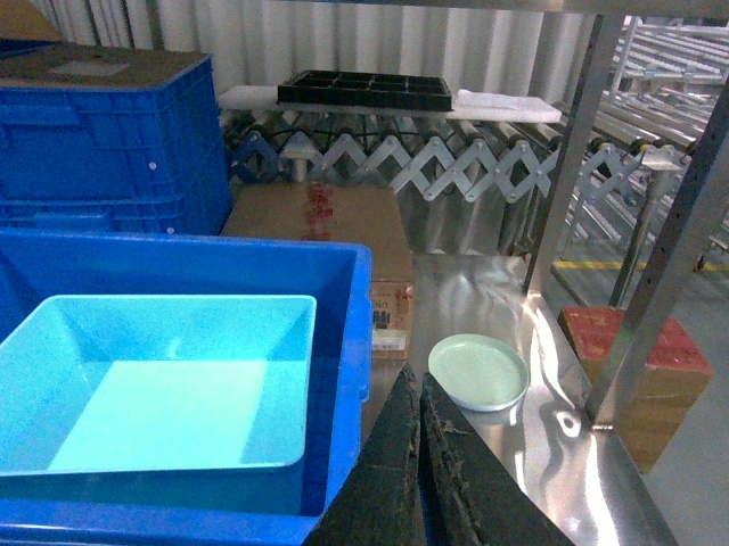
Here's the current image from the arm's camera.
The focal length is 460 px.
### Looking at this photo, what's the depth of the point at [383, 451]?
74 mm

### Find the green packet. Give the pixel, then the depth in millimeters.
can't see any green packet

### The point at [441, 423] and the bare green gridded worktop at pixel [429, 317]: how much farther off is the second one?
can't see any bare green gridded worktop

